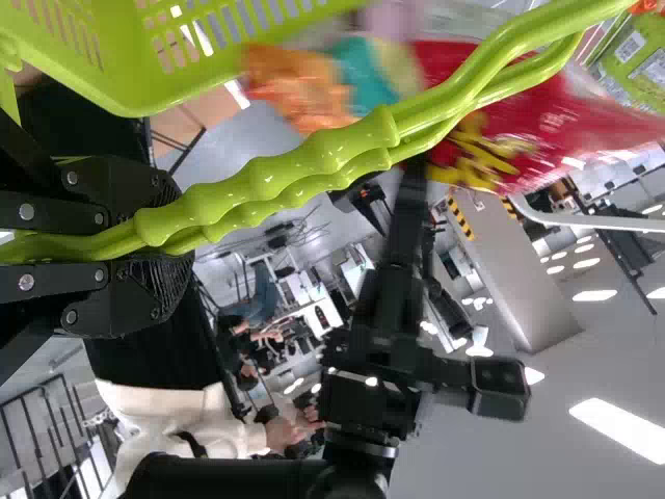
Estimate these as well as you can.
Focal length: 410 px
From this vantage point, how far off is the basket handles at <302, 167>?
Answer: Roughly 141 millimeters.
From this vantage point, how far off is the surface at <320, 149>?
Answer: Roughly 140 millimeters.
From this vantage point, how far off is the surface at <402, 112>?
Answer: Roughly 145 millimeters.
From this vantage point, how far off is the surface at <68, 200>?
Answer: Roughly 134 millimeters.
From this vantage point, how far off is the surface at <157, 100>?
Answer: Roughly 355 millimeters.
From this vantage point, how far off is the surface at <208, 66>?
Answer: Roughly 352 millimeters.
